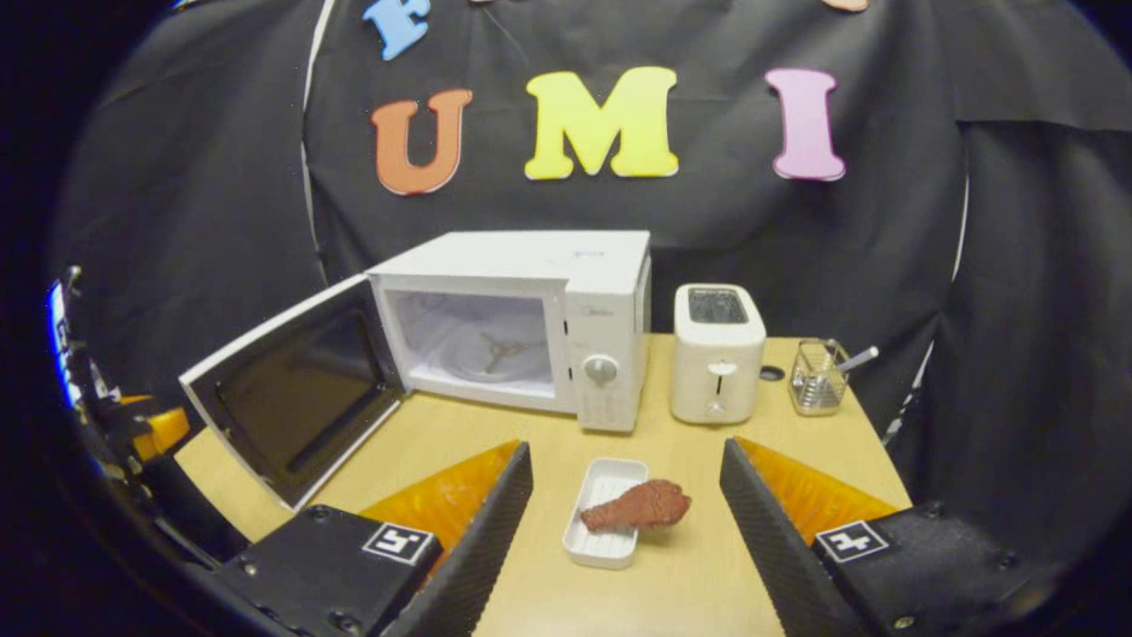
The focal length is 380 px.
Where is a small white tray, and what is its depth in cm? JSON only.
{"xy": [601, 548], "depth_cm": 31.5}
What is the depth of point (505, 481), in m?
0.112
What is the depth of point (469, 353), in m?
0.637
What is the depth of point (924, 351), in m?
0.786
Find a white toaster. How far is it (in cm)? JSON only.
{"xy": [718, 355], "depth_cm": 47.1}
